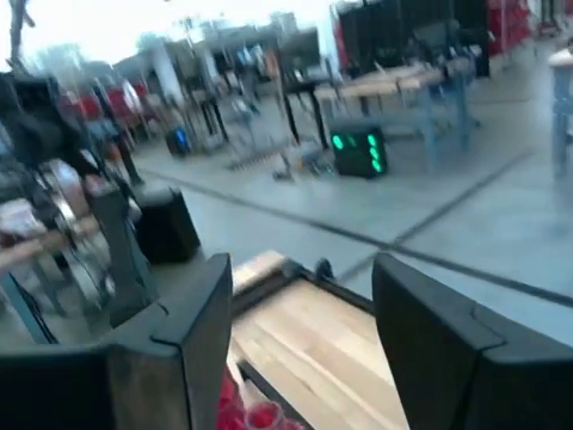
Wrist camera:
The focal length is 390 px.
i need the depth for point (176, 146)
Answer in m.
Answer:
5.84 m
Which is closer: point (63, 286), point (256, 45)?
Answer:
Point (63, 286)
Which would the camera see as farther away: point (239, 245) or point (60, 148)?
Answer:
Point (239, 245)
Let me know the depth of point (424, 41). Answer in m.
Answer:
3.42 m
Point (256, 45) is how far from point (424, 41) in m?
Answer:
2.53 m
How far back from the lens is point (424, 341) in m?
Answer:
0.08 m
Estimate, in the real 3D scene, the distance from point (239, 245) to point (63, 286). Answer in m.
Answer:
1.31 m
